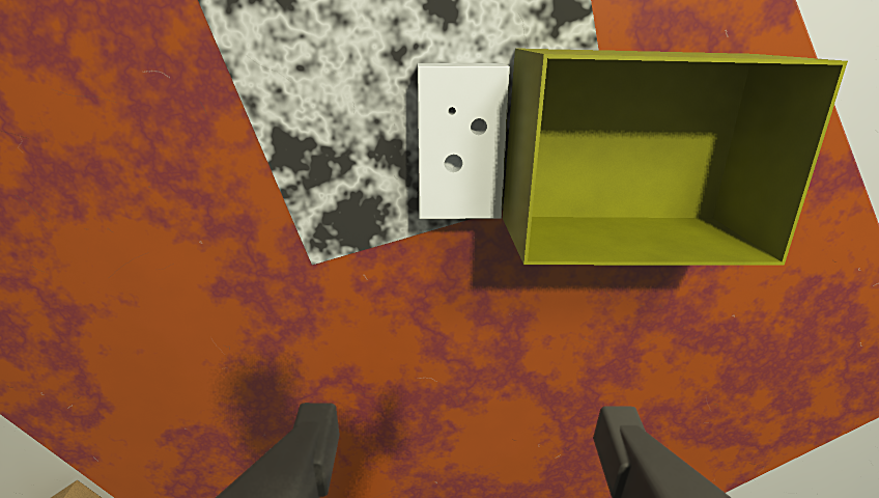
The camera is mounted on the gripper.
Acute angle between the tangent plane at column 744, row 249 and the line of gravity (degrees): 0
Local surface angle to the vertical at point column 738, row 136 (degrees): 1
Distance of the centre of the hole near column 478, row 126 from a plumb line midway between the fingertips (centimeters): 4.7
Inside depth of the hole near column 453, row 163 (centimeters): 1.3
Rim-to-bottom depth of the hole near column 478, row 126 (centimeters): 1.6
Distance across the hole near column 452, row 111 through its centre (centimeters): 0.5
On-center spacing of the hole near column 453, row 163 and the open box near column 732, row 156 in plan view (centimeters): 11.8
